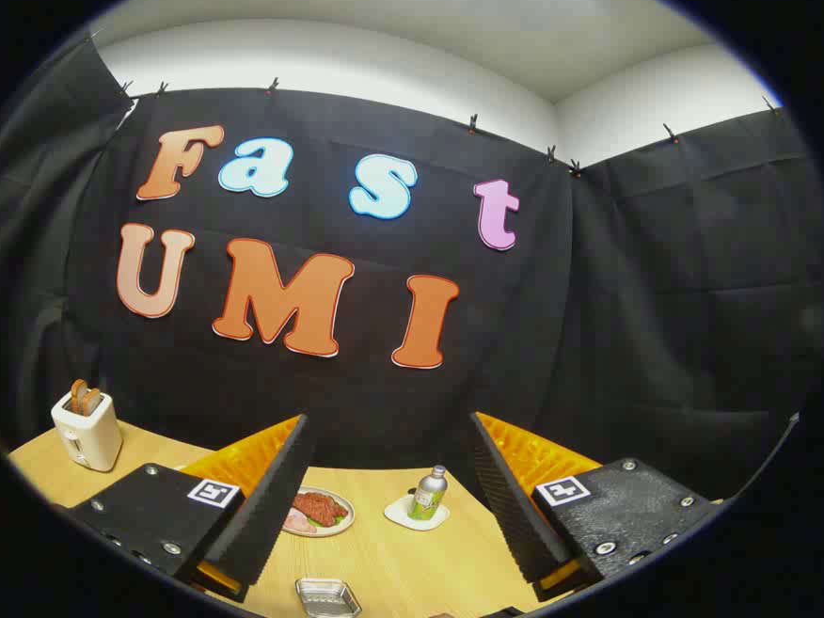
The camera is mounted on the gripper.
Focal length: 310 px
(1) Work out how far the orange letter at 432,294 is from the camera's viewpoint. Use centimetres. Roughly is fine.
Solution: 88 cm
